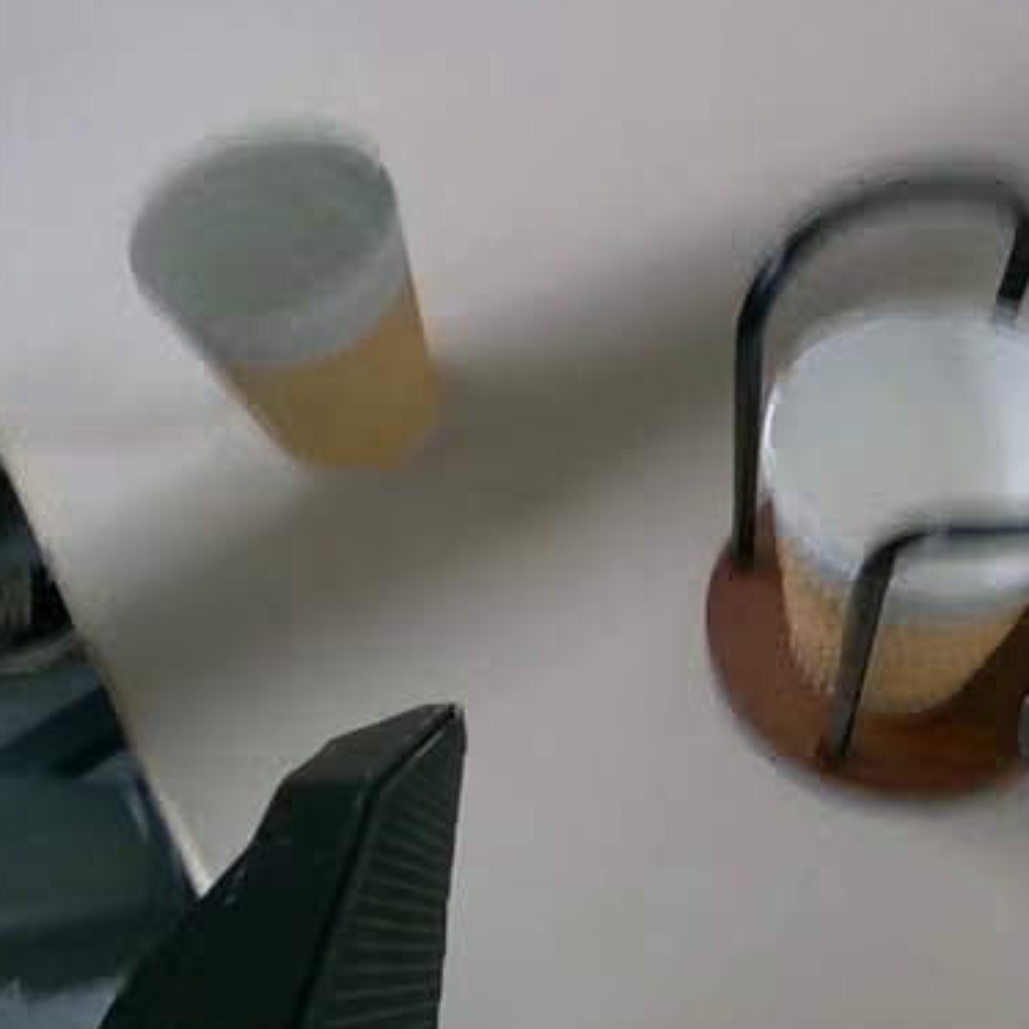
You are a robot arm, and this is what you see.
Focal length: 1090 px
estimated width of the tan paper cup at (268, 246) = 0.065 m
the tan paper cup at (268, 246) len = 0.101 m
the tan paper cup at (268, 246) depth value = 0.314 m
